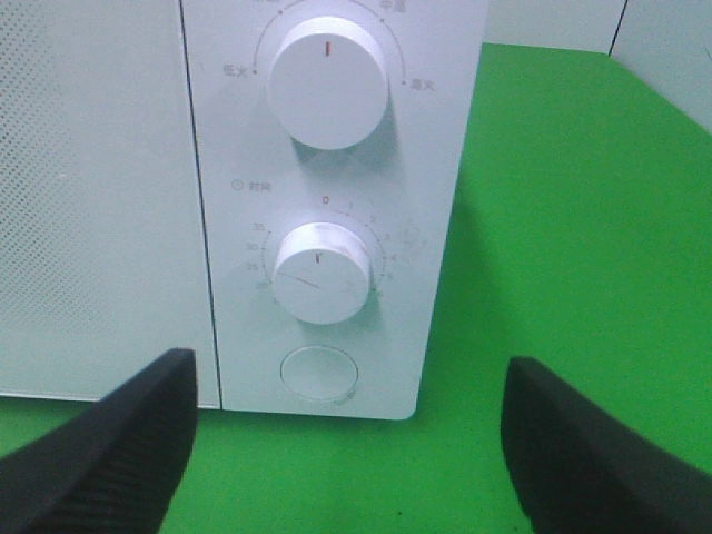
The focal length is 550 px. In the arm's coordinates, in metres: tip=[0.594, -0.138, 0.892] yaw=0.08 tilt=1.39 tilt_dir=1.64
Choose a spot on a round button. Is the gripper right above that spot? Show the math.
Round button: pixel (320, 374)
Where the gripper would land: below the picture
Error right in the picture ≈ -0.005 m
Error up in the picture ≈ 0.099 m
Picture right, in the arm's axes = (cos(yaw), sin(yaw)) = (cos(0.08), sin(0.08)) = (0.997, 0.080)
Picture up, in the arm's axes = (-sin(yaw), cos(yaw)) = (-0.080, 0.997)
Move = error right × picture right + error up × picture up = -0.005 × (0.997, 0.080) + 0.099 × (-0.080, 0.997) = (-0.013, 0.098) m
Goal = tip + move = (0.594, -0.138) + (-0.013, 0.098) = (0.581, -0.040) m
Distance to move = √((-0.013)² + 0.098²) = 0.099 m
Lined up (within 0.02 m)? 0.099 ≥ 0.02, so no
